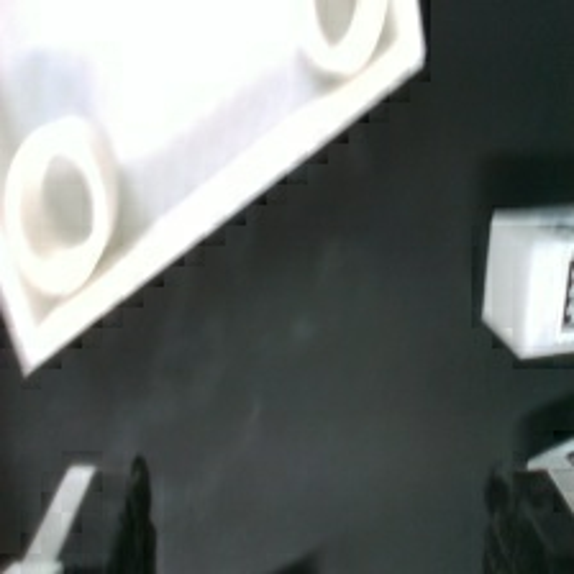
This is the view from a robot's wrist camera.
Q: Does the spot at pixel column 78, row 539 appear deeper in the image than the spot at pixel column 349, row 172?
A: no
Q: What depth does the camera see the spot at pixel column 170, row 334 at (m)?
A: 0.189 metres
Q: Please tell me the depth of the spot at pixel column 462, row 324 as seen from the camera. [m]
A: 0.217 metres
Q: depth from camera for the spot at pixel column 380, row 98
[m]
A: 0.190 metres
